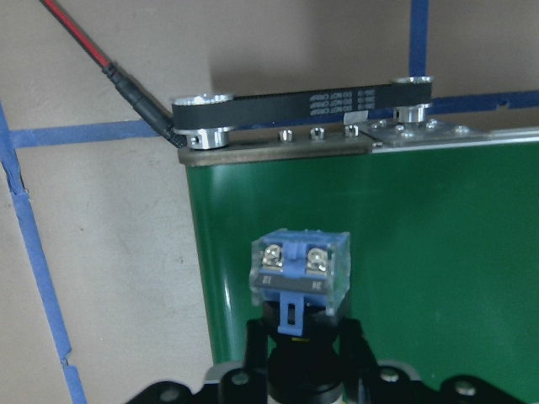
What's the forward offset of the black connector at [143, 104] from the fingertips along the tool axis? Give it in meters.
Estimated 0.066m.
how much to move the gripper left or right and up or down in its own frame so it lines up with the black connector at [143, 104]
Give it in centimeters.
The sideways and vertical offset from the gripper's axis to the black connector at [143, 104] is 8.3cm to the left and 10.5cm up.
